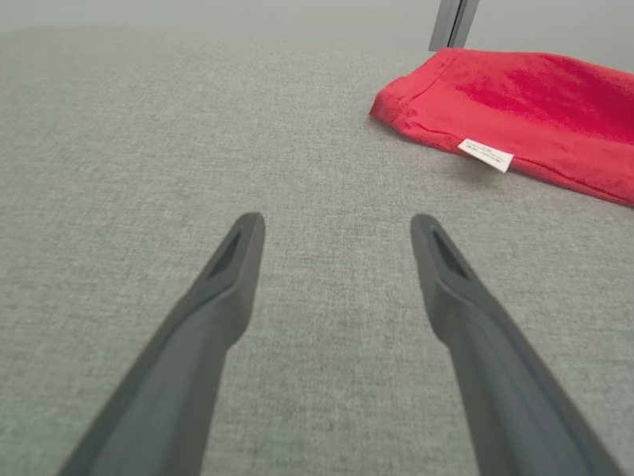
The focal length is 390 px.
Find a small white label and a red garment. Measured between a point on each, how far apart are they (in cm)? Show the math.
Small white label: at (494, 156), depth ~ 19.9 cm
Red garment: at (519, 105), depth ~ 26.6 cm
Offset across the image ~ 5.9 cm
Depth offset = 26.6 - 19.9 = 6.7 cm
Total distance = sqrt(offset across the image**2 + depth offset**2) = sqrt(5.9**2 + 6.7**2) = 8.9 cm
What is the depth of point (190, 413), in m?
0.062
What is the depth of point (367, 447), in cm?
11.7
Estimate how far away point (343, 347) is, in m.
0.137
